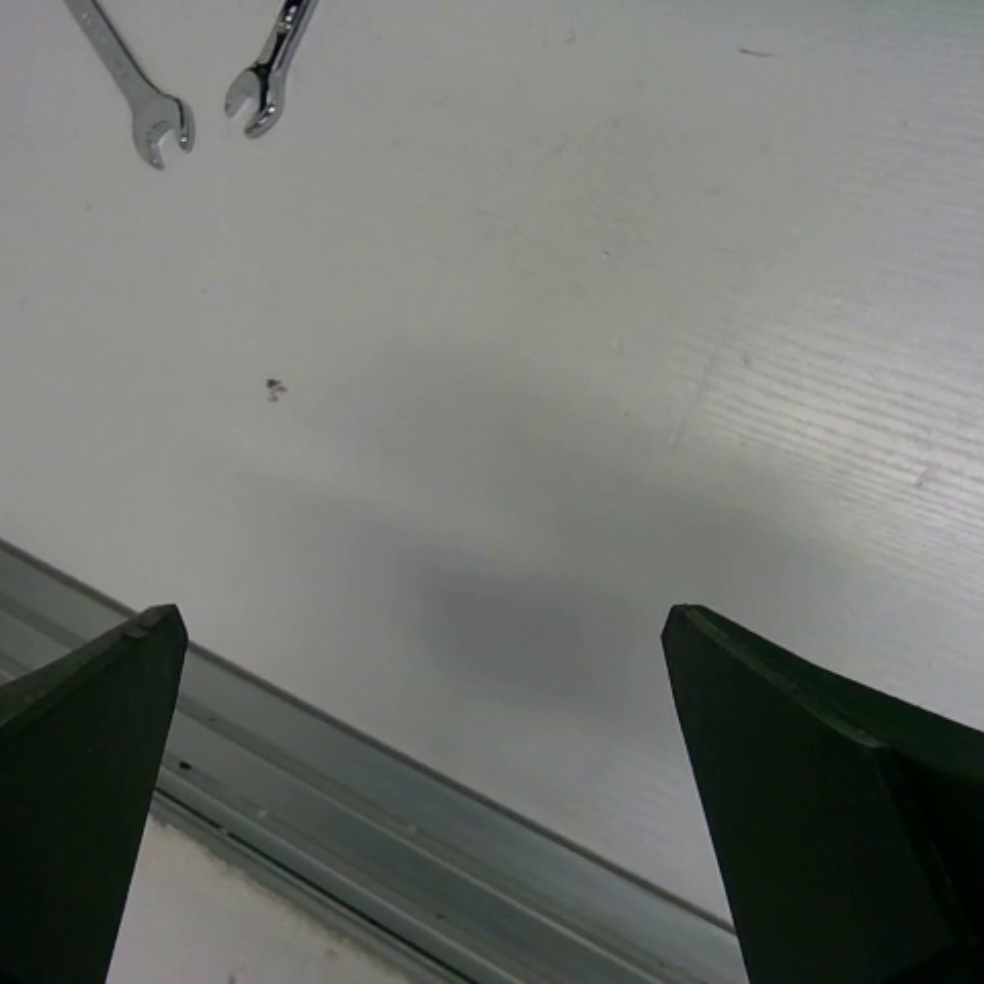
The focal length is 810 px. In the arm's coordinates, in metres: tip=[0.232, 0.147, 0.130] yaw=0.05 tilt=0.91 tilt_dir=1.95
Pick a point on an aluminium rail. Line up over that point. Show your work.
Aluminium rail: pixel (382, 800)
Where the gripper would land: (586, 564)
Gap right in the image ≈ -0.082 m
Gap up in the image ≈ -0.095 m
Image right, in the arm's axes = (cos(yaw), sin(yaw)) = (cos(0.05), sin(0.05)) = (0.999, 0.050)
Image up, in the arm's axes = (-sin(yaw), cos(yaw)) = (-0.050, 0.999)
Move = gap right × image right + gap up × image up = -0.082 × (0.999, 0.050) + (-0.095) × (-0.050, 0.999) = (-0.077, -0.099) m
Goal = tip + move = (0.232, 0.147) + (-0.077, -0.099) = (0.155, 0.048) m
Distance to move = √((-0.077)² + (-0.099)²) = 0.125 m
Already lined up (within 0.02 m)? 0.125 ≥ 0.02, so no
